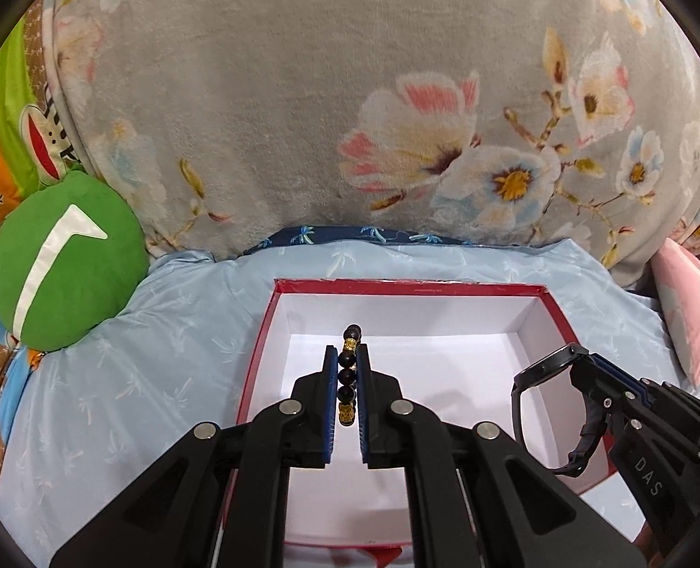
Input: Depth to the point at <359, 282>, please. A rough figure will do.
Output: It's roughly 12 in from the lens.
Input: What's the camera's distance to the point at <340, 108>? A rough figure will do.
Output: I'd estimate 11 in.
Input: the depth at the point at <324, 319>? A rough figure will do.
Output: That's 13 in.
